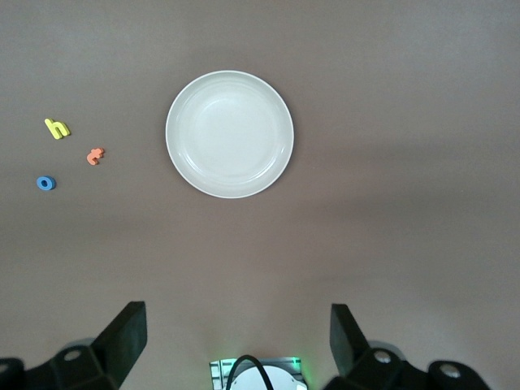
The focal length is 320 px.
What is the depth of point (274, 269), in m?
0.596
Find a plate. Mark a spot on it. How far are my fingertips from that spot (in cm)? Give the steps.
Where the fingertips would meet: pixel (241, 310), depth: about 16.4 cm
Plate: pixel (230, 132), depth: about 50.4 cm
Forward = object depth - fingertip depth = 50.4 - 16.4 = 34.0 cm
Right of the fingertips: about -4.0 cm
Down from the fingertips: about -16.3 cm
Straight-line distance = sqrt(forward^2 + right^2 + down^2) = sqrt(34.0^2 + (-4.0)^2 + (-16.3)^2) = 37.9 cm
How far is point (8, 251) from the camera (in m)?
0.575
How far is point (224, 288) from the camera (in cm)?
60.9
